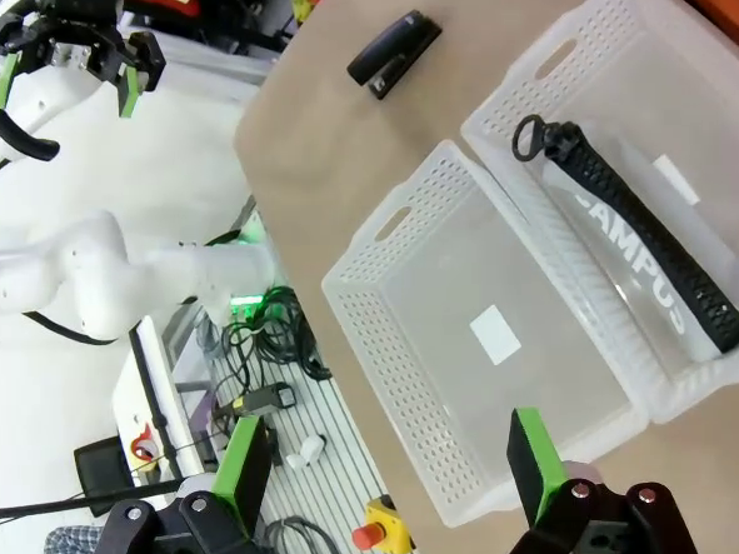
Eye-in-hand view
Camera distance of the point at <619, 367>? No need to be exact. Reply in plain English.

The point at <619, 367> sits about 0.28 meters away.

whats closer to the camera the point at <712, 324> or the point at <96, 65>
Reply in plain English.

The point at <712, 324> sits closer.

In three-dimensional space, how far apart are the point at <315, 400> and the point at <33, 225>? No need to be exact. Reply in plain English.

Somewhere around 1.58 meters.

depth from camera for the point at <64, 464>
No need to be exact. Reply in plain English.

Roughly 1.86 meters from the viewpoint.

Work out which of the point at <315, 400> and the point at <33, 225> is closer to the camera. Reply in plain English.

The point at <315, 400>, it seems.

